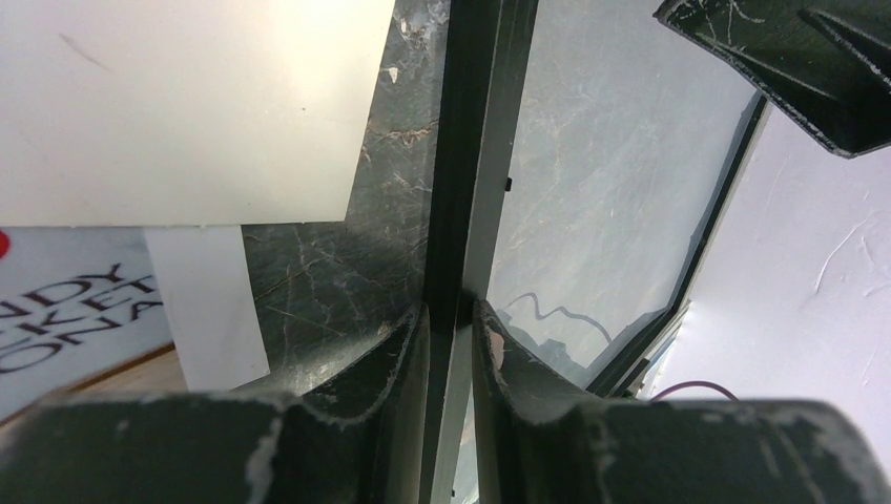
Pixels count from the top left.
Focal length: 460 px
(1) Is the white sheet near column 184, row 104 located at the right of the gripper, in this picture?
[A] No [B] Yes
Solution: [A]
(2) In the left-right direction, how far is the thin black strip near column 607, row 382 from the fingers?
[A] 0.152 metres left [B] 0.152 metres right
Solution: [B]
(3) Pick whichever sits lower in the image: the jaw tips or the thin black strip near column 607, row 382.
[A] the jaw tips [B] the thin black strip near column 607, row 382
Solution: [B]
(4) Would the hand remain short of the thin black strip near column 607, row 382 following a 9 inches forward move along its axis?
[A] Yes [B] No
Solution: [B]
